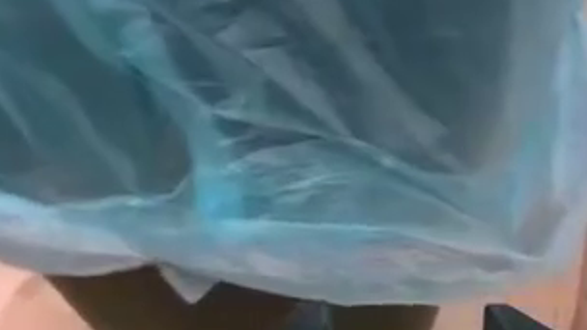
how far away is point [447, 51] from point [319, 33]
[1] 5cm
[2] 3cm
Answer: 2
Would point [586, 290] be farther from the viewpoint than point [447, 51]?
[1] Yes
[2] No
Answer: 1
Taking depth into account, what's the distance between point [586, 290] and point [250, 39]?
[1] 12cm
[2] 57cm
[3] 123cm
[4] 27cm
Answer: 4
